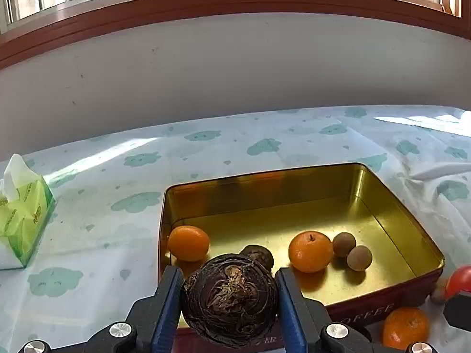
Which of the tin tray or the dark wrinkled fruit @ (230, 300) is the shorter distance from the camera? dark wrinkled fruit
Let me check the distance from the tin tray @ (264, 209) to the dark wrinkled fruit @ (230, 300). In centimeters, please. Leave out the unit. 25.2
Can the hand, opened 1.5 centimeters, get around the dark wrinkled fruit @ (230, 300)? Nope
